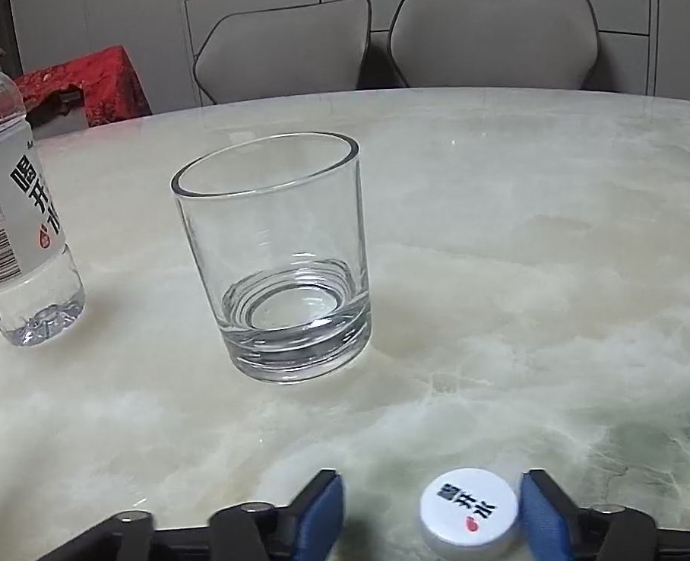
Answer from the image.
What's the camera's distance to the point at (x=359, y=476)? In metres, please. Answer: It's roughly 0.185 m from the lens.
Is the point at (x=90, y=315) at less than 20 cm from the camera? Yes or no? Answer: No
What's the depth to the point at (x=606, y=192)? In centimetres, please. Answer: It's roughly 36.7 cm from the lens.
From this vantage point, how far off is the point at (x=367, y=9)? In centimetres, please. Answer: 122.0 cm or so.
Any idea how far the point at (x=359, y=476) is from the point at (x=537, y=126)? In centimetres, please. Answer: I get 44.0 cm.
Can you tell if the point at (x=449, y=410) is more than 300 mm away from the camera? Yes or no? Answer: No
